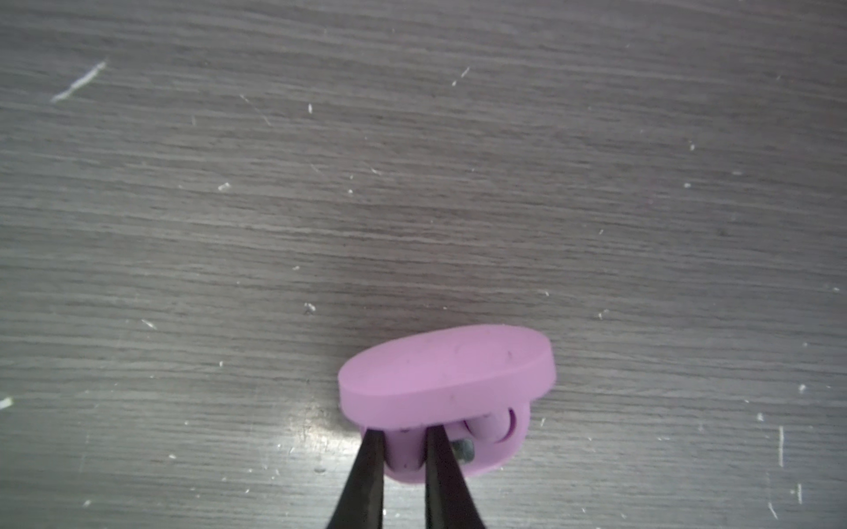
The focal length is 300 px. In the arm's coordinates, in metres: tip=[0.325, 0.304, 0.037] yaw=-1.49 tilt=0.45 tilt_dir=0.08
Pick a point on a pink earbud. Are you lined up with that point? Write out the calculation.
Pink earbud: at (404, 454)
Going straight down, the gripper lands at: (410, 435)
Error right in the picture ~ -0.001 m
Error up in the picture ~ 0.002 m
Picture right, in the arm's axes = (cos(yaw), sin(yaw)) = (cos(-1.49), sin(-1.49)) = (0.081, -0.997)
Picture up, in the arm's axes = (-sin(yaw), cos(yaw)) = (0.997, 0.081)
Move = error right * picture right + error up * picture up = -0.001 * (0.081, -0.997) + 0.002 * (0.997, 0.081) = (0.002, 0.001) m
Goal = tip + move = (0.325, 0.304) + (0.002, 0.001) = (0.327, 0.305) m
Length of the move = sqrt(0.002**2 + 0.001**2) = 0.002 m
Lined up (within 0.02 m)? 0.002 < 0.02, so yes
